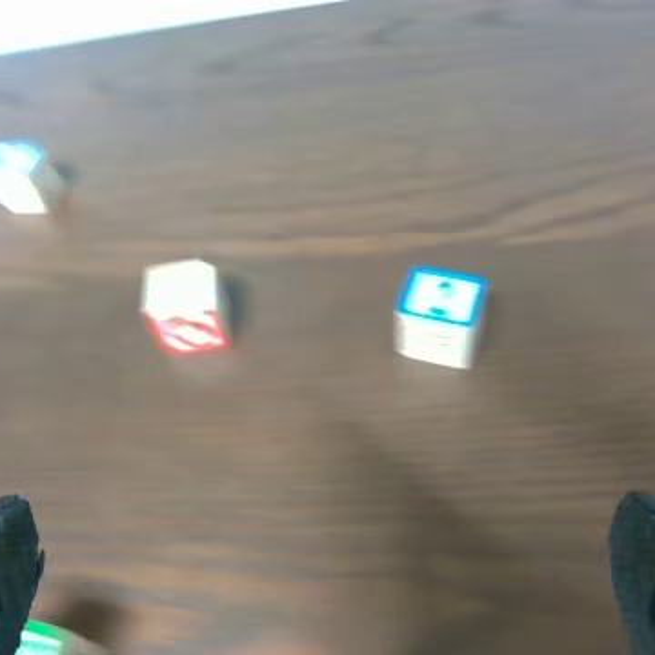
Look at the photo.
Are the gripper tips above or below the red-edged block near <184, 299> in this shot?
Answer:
below
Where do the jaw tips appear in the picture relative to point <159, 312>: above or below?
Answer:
below
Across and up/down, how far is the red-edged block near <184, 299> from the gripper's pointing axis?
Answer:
6.2 cm to the left, 3.2 cm down
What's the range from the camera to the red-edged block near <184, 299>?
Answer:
27.6 cm
